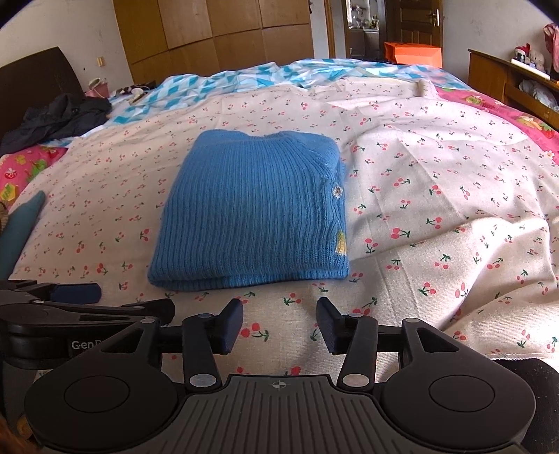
please estimate depth for the cherry-print sheet at (436, 167)
(in m)
0.261 metres

Could you check which is nearer to the camera, the spot at (476, 159) or the blue sweater at (252, 209)?
the blue sweater at (252, 209)

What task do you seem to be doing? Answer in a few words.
Folding a garment

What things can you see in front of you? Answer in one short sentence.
I can see a folded blue knit item on a pale sheet with small red prints, other patterned fabrics, dark cloth at the left, wooden furniture and black gripper parts.

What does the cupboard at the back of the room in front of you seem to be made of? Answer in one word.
Wood

Depth difference? the spot at (184, 78) vs. the spot at (100, 216). (in m)
0.688 metres

